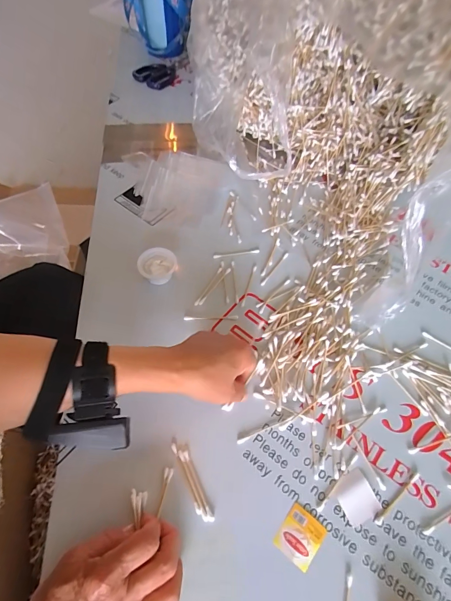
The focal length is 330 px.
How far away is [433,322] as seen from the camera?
457mm

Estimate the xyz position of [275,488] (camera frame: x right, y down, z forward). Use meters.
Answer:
(0.054, 0.201, 0.350)

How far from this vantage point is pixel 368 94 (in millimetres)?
515

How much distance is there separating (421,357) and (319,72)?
0.472 meters

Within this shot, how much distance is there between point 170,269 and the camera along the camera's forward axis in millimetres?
460

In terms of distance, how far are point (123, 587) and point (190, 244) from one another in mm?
406

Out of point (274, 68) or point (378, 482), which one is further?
point (274, 68)

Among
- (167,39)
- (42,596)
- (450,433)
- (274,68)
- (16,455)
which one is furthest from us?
(167,39)

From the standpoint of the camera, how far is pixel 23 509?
0.640m

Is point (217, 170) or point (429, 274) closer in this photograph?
point (429, 274)

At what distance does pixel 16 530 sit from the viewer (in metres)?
0.606

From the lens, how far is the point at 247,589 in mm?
308

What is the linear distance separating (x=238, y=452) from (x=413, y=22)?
1.921ft

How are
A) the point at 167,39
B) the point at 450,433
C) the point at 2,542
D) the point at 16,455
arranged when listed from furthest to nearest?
the point at 167,39 → the point at 16,455 → the point at 2,542 → the point at 450,433

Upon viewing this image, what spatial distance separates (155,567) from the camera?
0.920ft

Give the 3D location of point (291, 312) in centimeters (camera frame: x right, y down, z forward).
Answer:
(9.0, 1.6, 44.7)

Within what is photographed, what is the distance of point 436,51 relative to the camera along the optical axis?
1.296 feet

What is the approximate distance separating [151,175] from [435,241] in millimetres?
476

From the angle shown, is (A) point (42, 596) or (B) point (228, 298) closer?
(A) point (42, 596)

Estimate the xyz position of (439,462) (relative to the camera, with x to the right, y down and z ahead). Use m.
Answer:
(0.240, 0.182, 0.367)

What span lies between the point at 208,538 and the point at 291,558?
8.3 cm

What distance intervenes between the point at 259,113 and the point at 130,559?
2.067ft

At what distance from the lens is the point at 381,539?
0.330 metres
